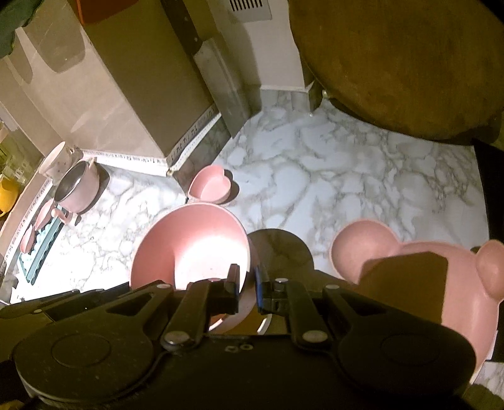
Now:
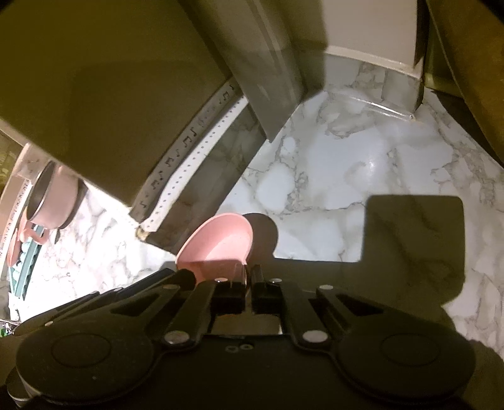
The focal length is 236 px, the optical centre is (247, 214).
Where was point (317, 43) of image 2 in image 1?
[256, 85]
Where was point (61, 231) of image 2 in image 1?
[83, 215]
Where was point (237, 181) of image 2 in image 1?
[216, 157]
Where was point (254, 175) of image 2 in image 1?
[225, 153]
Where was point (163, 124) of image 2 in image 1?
[183, 121]
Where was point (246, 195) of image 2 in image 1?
[222, 161]
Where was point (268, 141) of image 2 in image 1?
[231, 138]
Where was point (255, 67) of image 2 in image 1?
[224, 98]
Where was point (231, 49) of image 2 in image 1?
[213, 89]
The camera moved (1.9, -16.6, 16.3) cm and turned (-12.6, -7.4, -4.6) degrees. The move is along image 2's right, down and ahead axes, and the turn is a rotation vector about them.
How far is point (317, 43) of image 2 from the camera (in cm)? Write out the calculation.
Match in image 1: (256, 85)
Lens distortion: too large to triangulate
Estimated depth ≈ 19.5 cm
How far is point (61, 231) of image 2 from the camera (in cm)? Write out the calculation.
Match in image 1: (83, 215)
Lens distortion: too large to triangulate
Estimated depth ≈ 33.8 cm
